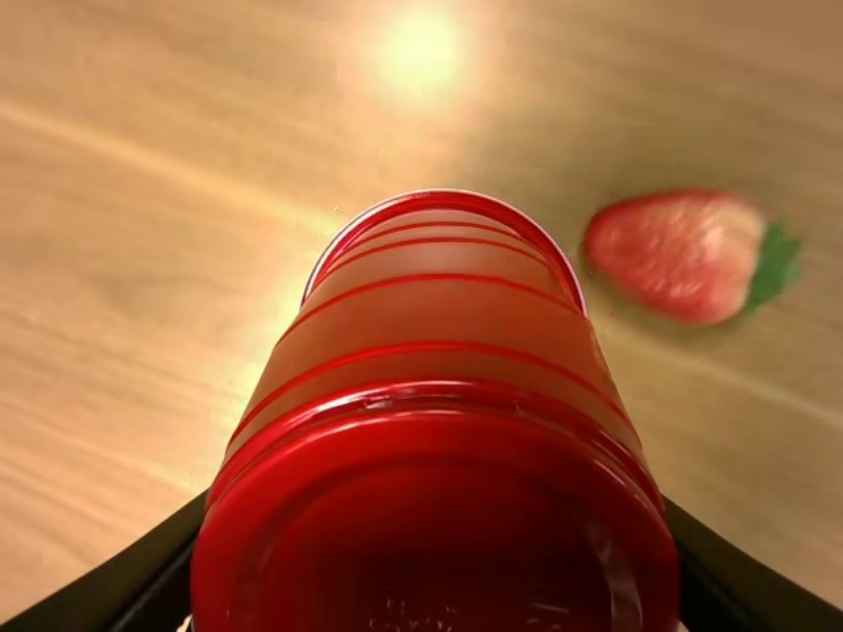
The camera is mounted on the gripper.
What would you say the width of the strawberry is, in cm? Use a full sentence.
From the image, the width of the strawberry is estimated at 5.8 cm.

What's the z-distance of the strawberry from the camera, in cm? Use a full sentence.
The distance from the camera to the strawberry is 21.8 cm.

